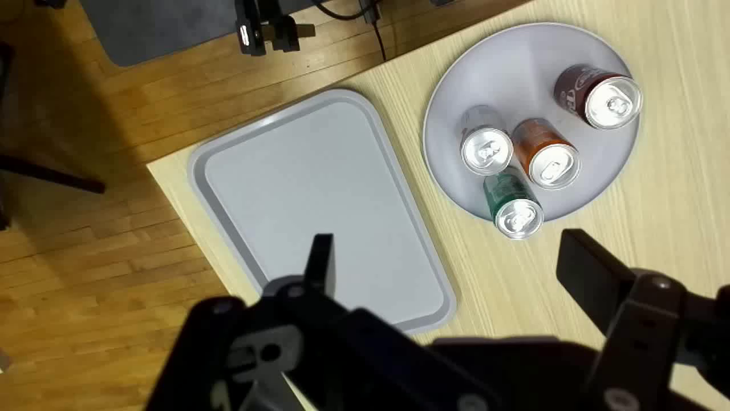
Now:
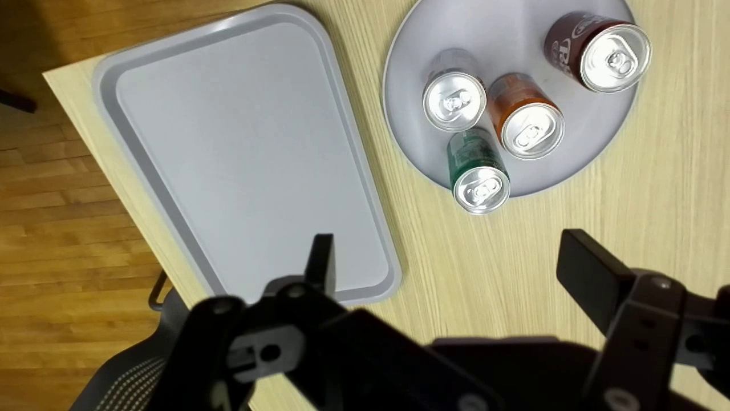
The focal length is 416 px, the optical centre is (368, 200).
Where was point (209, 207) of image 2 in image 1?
[283, 259]
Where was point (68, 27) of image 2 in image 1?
[131, 116]
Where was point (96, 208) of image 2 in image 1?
[158, 273]
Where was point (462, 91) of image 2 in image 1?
[492, 142]
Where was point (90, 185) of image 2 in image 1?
[153, 252]
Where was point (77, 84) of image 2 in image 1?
[174, 169]
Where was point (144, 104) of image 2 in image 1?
[228, 179]
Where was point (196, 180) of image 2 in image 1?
[271, 237]
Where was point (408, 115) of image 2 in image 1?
[446, 163]
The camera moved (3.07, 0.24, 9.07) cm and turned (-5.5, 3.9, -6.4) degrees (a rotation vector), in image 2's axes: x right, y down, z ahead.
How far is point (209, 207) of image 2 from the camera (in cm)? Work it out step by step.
Match in image 1: (283, 259)
Lens distortion: small
With the camera's turn undone = (283, 259) rotated by (5.5, -3.9, 6.4) degrees = (250, 208)
Shift in x = 250 - 209 = 41 px
Pixels from centre = 250 - 368 = -118 px
Depth = (focal length · move right - pixels from centre · move ahead) / shift = (416 · 3.07 - (-118) · 9.07) / 41 = (1277.12 - (-1070.26)) / 41 = 2347.38 / 41 = 57.3 cm
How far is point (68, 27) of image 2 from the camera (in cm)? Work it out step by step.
Match in image 1: (131, 116)
Lens distortion: small
With the camera's turn undone = (131, 116) rotated by (5.5, -3.9, 6.4) degrees = (99, 39)
Shift in x = 99 - 68 = 31 px
Pixels from centre = 99 - 368 = -269 px
Depth = (focal length · move right - pixels from centre · move ahead) / shift = (416 · 3.07 - (-269) · 9.07) / 31 = (1277.12 - (-2439.83)) / 31 = 3716.95 / 31 = 119.9 cm
